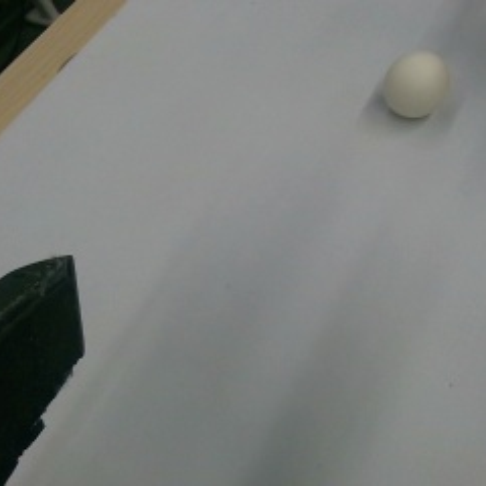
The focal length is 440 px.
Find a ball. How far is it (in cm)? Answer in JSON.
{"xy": [416, 84], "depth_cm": 26.7}
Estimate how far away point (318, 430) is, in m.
0.215
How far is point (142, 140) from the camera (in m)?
0.340
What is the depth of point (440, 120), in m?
0.295
